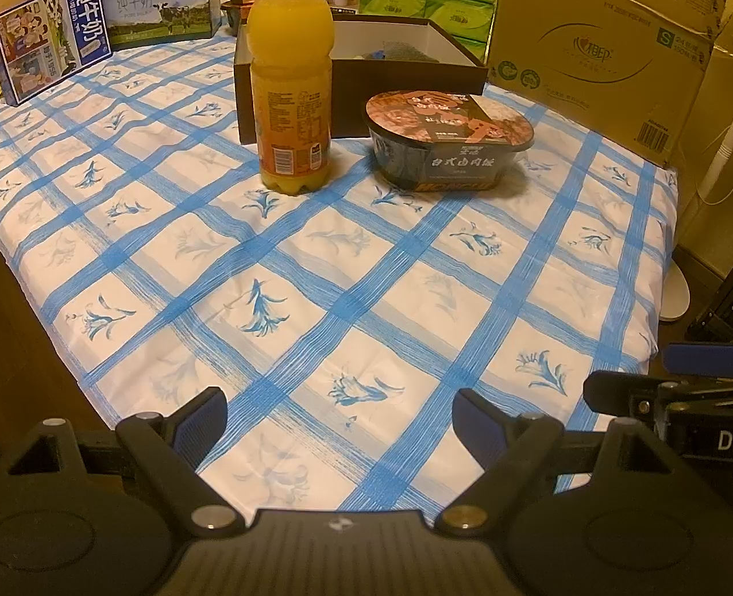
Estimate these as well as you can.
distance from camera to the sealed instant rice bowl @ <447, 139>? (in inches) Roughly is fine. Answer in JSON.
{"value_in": 17}
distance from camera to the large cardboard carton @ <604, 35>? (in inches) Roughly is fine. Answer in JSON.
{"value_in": 22}
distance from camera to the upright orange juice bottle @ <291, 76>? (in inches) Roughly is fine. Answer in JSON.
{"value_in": 15}
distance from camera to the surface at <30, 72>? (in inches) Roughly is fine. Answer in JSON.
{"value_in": 24}
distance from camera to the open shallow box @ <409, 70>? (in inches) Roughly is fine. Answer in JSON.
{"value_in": 20}
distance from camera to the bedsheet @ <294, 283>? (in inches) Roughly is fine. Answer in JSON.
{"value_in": 16}
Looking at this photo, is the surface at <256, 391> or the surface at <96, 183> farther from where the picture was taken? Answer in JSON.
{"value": "surface at <96, 183>"}
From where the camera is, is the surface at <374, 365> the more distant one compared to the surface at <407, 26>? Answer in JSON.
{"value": false}
